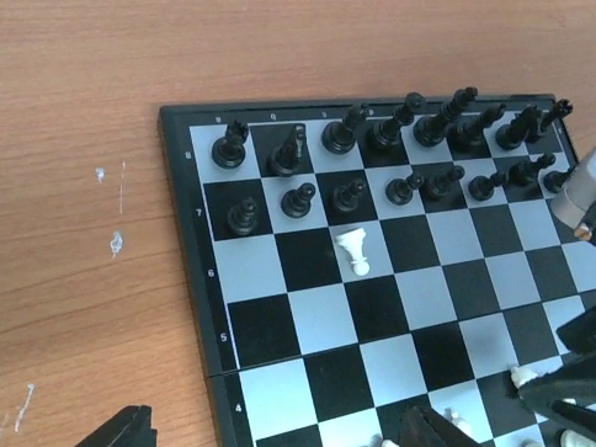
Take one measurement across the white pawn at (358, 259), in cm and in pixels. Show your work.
True size ≈ 2.5 cm
Edges: (348, 231), (364, 275)
Size in the image = √((364 − 348)² + (275 − 231)²) = 47 px
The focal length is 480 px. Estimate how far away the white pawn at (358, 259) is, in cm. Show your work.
Distance = focal length × true size / size in the image = 480 × 2.5 / 47 = 25.5 cm
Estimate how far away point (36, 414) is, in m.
0.212
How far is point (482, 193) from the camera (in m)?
0.291
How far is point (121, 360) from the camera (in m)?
0.228
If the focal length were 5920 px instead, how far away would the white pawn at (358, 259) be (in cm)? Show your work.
Distance = focal length × true size / size in the image = 5920 × 2.5 / 47 = 314.9 cm
